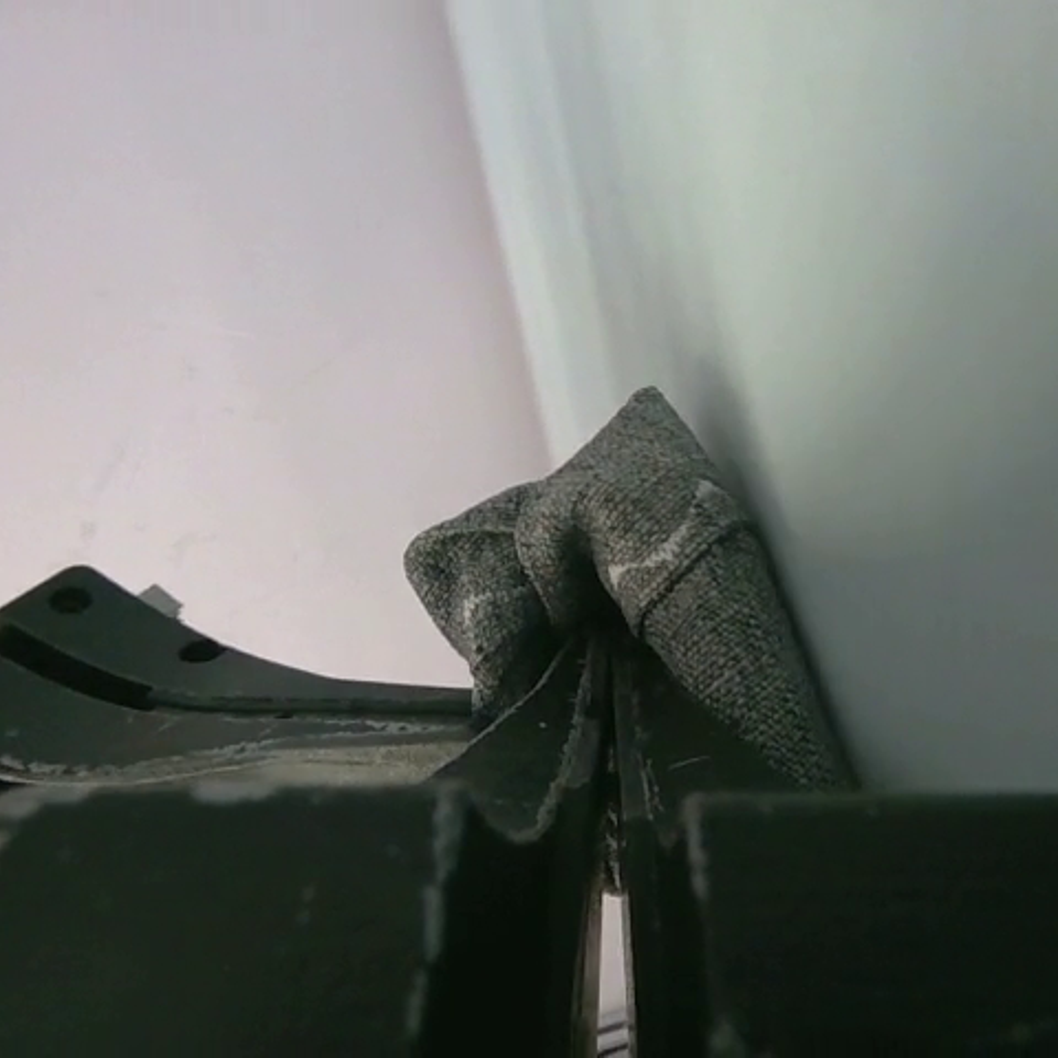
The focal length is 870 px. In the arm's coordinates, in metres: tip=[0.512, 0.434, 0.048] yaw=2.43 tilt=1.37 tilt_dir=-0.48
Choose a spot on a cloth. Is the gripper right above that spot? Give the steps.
Cloth: at (635, 527)
Where the gripper would land: (614, 627)
Error right in the image ~ -0.004 m
Error up in the image ~ 0.028 m
Image right, in the arm's axes = (cos(yaw), sin(yaw)) = (cos(2.43), sin(2.43)) = (-0.757, 0.653)
Image up, in the arm's axes = (-sin(yaw), cos(yaw)) = (-0.653, -0.757)
Move = error right * image right + error up * image up = -0.004 * (-0.757, 0.653) + 0.028 * (-0.653, -0.757) = (-0.015, -0.024) m
Goal = tip + move = (0.512, 0.434) + (-0.015, -0.024) = (0.497, 0.410) m
Length of the move = sqrt((-0.015)**2 + (-0.024)**2) = 0.028 m
Lined up (within 0.02 m)? 0.028 >= 0.02, so no
